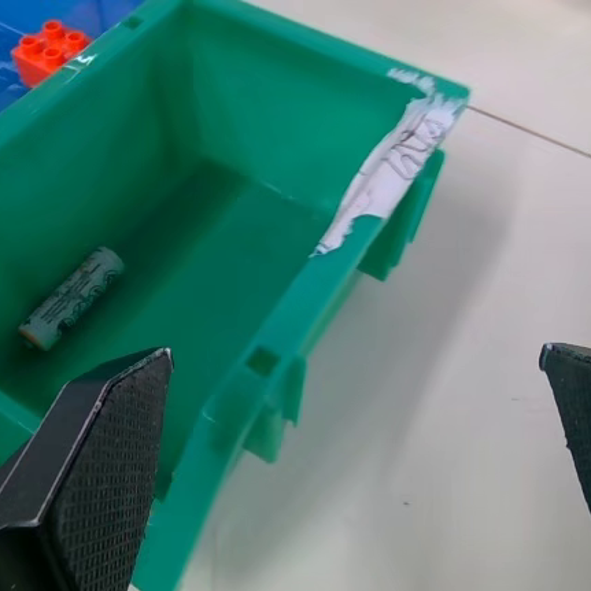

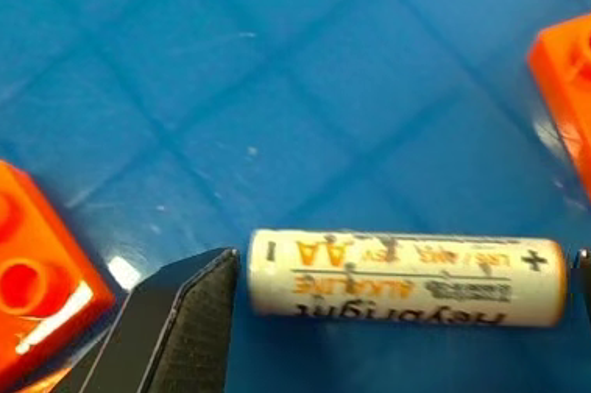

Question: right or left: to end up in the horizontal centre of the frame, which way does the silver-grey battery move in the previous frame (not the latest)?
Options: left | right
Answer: right

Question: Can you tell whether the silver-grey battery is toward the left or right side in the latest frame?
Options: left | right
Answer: right

